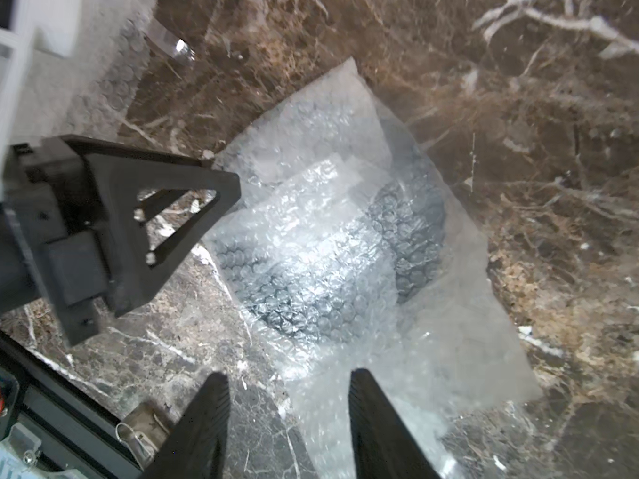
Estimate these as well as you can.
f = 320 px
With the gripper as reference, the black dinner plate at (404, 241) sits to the right.
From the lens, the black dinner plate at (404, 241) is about 21 centimeters away.
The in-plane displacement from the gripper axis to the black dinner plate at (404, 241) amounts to 7 centimeters to the right and 2 centimeters down.
